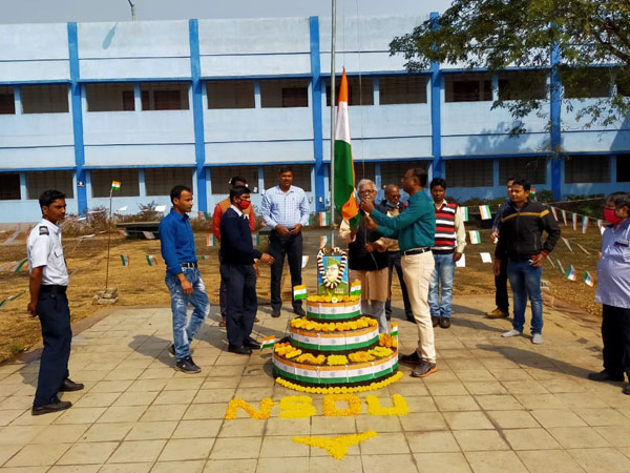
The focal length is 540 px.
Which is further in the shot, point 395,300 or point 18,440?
point 395,300

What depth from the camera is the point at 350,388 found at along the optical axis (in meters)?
4.73

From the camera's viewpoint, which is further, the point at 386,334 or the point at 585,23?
the point at 585,23

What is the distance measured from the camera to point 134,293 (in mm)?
10124

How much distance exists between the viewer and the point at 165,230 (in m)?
5.18

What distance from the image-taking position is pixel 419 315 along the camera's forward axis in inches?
196

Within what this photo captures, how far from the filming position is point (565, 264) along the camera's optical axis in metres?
12.0

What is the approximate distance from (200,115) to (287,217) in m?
17.7

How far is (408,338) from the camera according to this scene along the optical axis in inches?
252

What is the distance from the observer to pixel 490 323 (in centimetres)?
705

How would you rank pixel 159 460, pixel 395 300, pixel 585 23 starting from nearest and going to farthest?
pixel 159 460, pixel 395 300, pixel 585 23

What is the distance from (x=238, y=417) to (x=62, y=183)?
2378 cm

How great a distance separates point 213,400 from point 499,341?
342cm

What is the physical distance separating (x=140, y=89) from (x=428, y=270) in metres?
21.9

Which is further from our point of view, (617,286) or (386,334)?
(386,334)

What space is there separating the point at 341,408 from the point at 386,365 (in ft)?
2.36

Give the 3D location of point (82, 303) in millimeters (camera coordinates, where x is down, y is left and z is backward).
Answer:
(1149, 4004, -9323)

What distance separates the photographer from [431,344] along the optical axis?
5063mm

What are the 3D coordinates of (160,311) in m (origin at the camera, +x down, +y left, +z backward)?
(1.17, 2.42, -8.43)

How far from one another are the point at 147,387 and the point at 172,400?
0.50 m

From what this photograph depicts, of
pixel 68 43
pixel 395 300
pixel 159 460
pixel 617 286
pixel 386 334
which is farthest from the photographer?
pixel 68 43

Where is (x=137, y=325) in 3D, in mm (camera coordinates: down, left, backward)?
(1241, 2488, -7557)

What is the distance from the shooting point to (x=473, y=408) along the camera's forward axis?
14.1 ft
